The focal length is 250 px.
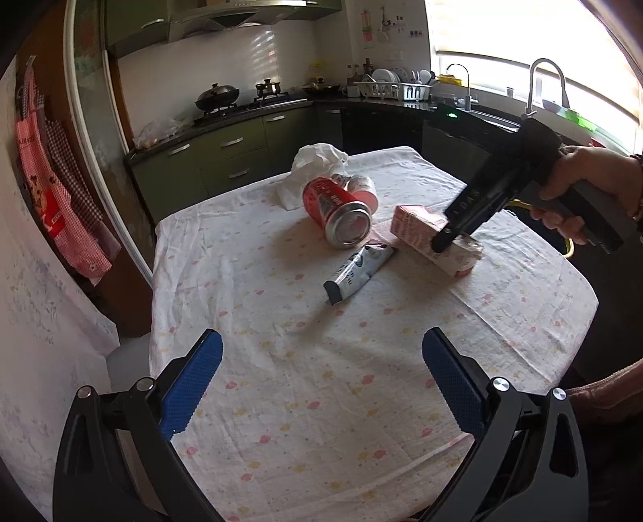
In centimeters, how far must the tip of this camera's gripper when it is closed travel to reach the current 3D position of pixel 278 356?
10.3

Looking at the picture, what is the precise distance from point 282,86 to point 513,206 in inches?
77.15

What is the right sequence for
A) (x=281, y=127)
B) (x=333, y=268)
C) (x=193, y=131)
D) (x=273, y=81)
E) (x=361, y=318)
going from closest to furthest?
1. (x=361, y=318)
2. (x=333, y=268)
3. (x=193, y=131)
4. (x=281, y=127)
5. (x=273, y=81)

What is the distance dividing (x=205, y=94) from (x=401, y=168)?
1.449 meters

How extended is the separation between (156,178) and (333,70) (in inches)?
63.56

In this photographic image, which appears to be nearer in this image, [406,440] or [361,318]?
[406,440]

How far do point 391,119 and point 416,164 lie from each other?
2.298ft

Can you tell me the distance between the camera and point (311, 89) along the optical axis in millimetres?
1486

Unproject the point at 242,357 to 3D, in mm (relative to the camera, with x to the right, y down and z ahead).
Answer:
(-72, 87, 215)

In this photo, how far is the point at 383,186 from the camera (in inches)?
17.49

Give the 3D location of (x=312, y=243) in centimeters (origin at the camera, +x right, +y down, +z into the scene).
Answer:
(-0.9, -2.9, 33.2)

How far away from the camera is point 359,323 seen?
0.232 m

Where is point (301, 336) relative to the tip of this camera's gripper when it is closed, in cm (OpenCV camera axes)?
(-1.6, 3.3, 9.7)

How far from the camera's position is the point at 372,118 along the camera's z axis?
112.3cm

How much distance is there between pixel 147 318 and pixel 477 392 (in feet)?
4.417

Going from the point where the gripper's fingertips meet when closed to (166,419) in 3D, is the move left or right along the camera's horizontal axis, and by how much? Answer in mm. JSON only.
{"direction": "left", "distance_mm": 51}

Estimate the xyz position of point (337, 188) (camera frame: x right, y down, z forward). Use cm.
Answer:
(2.3, -9.5, 30.0)

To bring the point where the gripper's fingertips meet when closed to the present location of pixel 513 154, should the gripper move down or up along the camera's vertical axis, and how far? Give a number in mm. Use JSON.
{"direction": "up", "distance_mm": 120}

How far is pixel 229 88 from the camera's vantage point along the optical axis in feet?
4.122

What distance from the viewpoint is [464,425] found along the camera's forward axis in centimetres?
6.1

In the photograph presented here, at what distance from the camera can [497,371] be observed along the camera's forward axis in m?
0.168

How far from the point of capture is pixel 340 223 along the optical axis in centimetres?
27.8

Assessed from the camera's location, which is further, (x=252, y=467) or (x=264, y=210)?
(x=264, y=210)

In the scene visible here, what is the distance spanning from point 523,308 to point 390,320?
0.168 m

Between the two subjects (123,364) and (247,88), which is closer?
(123,364)

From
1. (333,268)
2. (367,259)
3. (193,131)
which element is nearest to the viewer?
(367,259)

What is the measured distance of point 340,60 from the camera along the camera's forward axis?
4.901 feet
